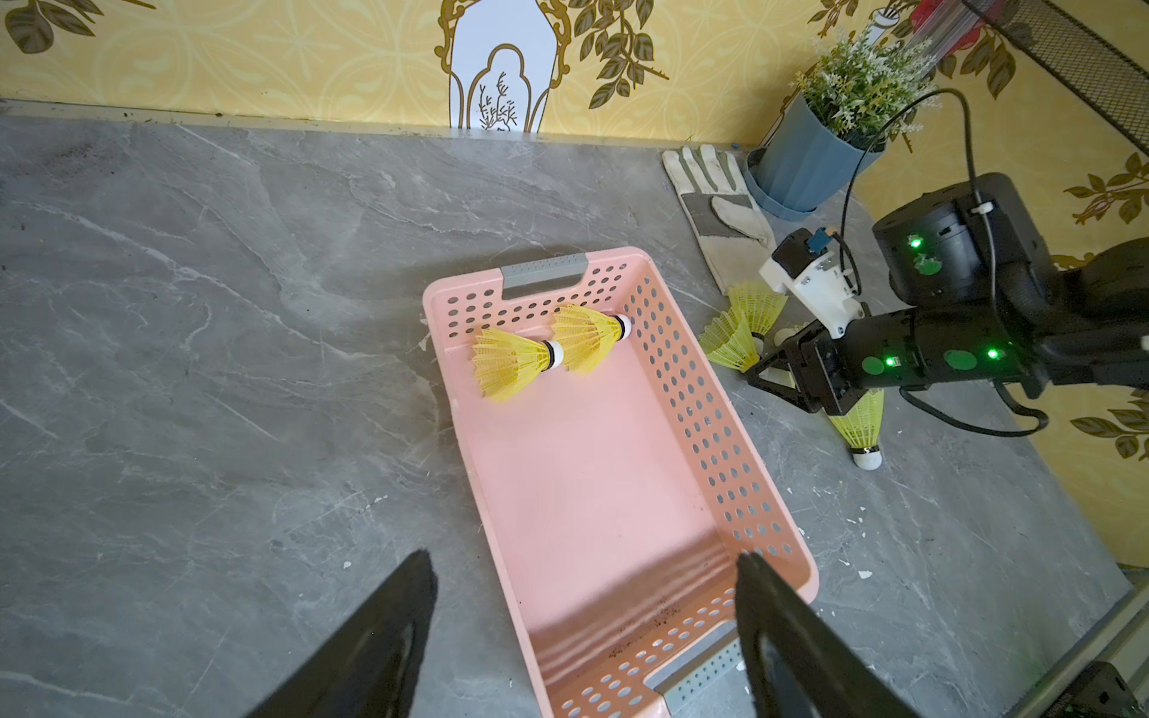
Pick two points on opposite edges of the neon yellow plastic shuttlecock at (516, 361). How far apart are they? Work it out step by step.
Actual size: about 4.9 cm
Opposite edges: (509, 398), (521, 337)
Size in the image = sqrt((521 - 509)^2 + (398 - 337)^2) = 62 px
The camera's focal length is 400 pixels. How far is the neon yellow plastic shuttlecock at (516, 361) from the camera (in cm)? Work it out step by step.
Distance from the camera = focal length * actual size / size in the image = 400 * 4.9 / 62 = 31.6 cm
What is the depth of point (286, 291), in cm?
35.3
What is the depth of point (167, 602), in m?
0.25
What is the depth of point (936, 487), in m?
0.47
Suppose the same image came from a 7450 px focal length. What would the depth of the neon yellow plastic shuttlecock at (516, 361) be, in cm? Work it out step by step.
Distance from the camera = focal length * actual size / size in the image = 7450 * 4.9 / 62 = 588.8 cm
